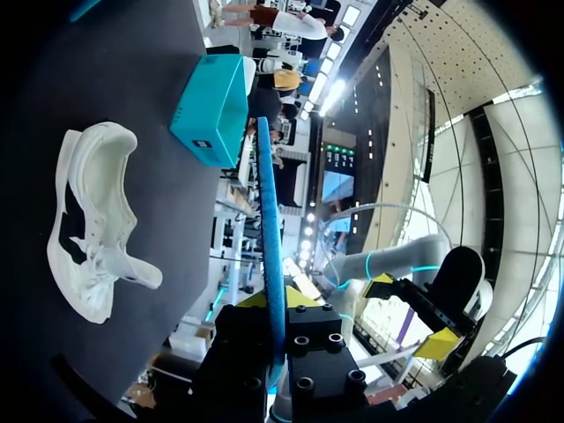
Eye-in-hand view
**Question:** Work out how far point (229, 72) is from the camera's viewpoint. Use metres.
**Answer:** Point (229, 72) sits about 0.399 m away.

**Question:** Work out how far point (329, 100) is from the camera's viewpoint. Use metres.
**Answer:** Point (329, 100) sits about 6.272 m away.

**Question:** Work out how far point (224, 278) is from the camera's viewpoint. Use metres.
**Answer:** Point (224, 278) sits about 5.147 m away.

